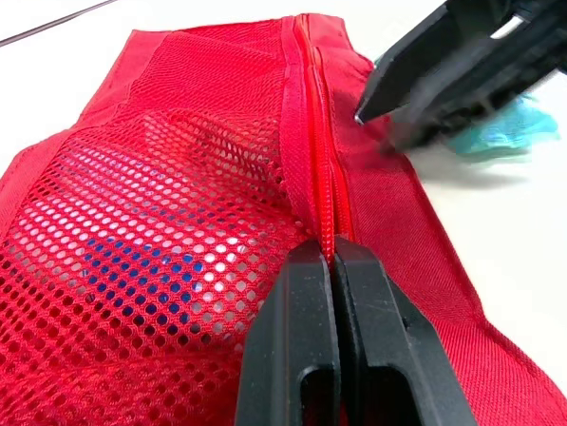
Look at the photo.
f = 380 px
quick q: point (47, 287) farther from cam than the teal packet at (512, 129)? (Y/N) N
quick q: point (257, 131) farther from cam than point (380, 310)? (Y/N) Y
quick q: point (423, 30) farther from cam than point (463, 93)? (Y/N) Y
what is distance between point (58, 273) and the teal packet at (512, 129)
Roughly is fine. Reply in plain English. The 3D distance between point (58, 273) and the teal packet at (512, 129) comes to 18 cm.
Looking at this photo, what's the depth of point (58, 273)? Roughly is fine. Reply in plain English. The scene depth at point (58, 273) is 12 cm.
